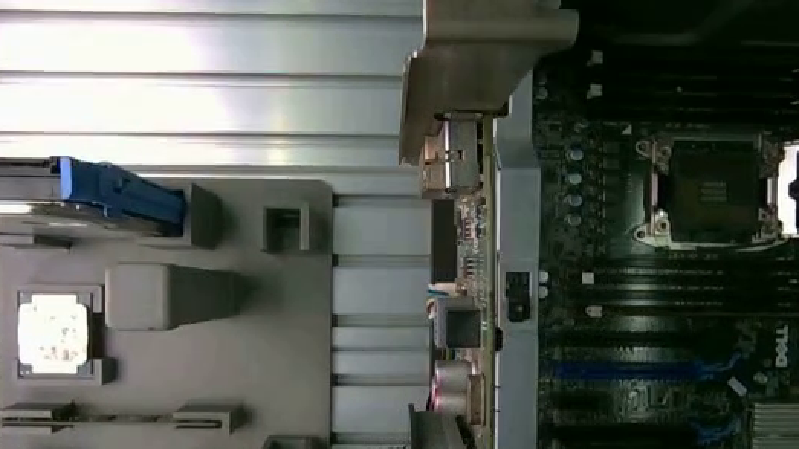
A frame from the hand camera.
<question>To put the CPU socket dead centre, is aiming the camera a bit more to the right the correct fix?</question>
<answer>Yes.</answer>
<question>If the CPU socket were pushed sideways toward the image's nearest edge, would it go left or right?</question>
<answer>Right.</answer>
